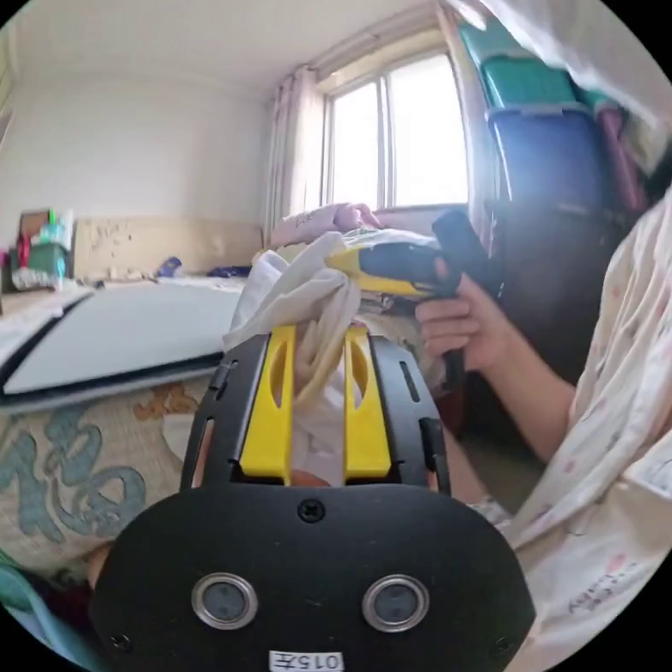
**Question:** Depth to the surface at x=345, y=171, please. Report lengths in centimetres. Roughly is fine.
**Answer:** 232 centimetres

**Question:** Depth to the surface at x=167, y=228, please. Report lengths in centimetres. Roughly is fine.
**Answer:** 209 centimetres

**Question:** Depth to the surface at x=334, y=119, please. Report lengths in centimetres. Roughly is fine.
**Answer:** 220 centimetres

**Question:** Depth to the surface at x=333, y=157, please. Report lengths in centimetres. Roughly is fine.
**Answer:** 235 centimetres

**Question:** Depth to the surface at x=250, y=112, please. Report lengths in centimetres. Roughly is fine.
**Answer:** 226 centimetres

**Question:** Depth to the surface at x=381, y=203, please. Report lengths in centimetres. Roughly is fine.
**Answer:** 207 centimetres

